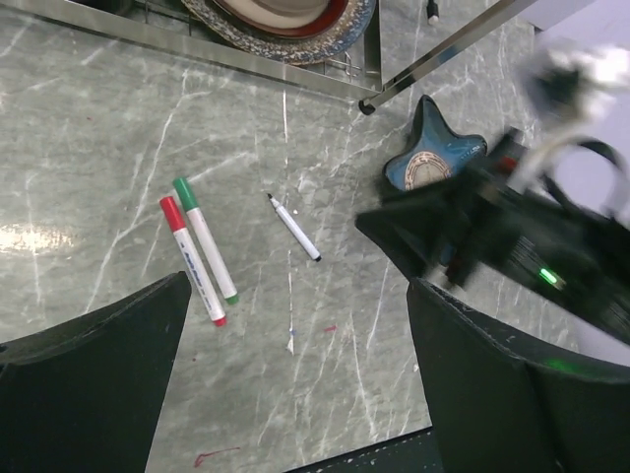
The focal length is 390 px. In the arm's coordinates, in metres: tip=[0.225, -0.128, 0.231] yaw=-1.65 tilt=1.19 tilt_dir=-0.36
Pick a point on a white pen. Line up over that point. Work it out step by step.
White pen: pixel (281, 211)
Going straight down, the gripper lands at: (163, 305)
Offset right in the picture ≈ 0.104 m
Offset up in the picture ≈ 0.100 m
Picture right, in the arm's axes = (cos(yaw), sin(yaw)) = (cos(-1.65), sin(-1.65)) = (-0.079, -0.997)
Picture up, in the arm's axes = (-sin(yaw), cos(yaw)) = (0.997, -0.079)
Move = offset right * picture right + offset up * picture up = 0.104 * (-0.079, -0.997) + 0.100 * (0.997, -0.079) = (0.091, -0.112) m
Target = tip + move = (0.225, -0.128) + (0.091, -0.112) = (0.316, -0.240) m
Length of the move = sqrt(0.091^2 + (-0.112)^2) = 0.144 m
Lined up before moving (within 0.02 m)? 0.144 >= 0.02, so no
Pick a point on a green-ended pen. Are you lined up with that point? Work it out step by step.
Green-ended pen: pixel (187, 196)
Going straight down, the gripper lands at: (163, 305)
Offset right in the picture ≈ 0.008 m
Offset up in the picture ≈ 0.096 m
Picture right, in the arm's axes = (cos(yaw), sin(yaw)) = (cos(-1.65), sin(-1.65)) = (-0.079, -0.997)
Picture up, in the arm's axes = (-sin(yaw), cos(yaw)) = (0.997, -0.079)
Move = offset right * picture right + offset up * picture up = 0.008 * (-0.079, -0.997) + 0.096 * (0.997, -0.079) = (0.095, -0.016) m
Target = tip + move = (0.225, -0.128) + (0.095, -0.016) = (0.320, -0.144) m
Length of the move = sqrt(0.095^2 + (-0.016)^2) = 0.096 m
Lined up (within 0.02 m)? 0.096 >= 0.02, so no
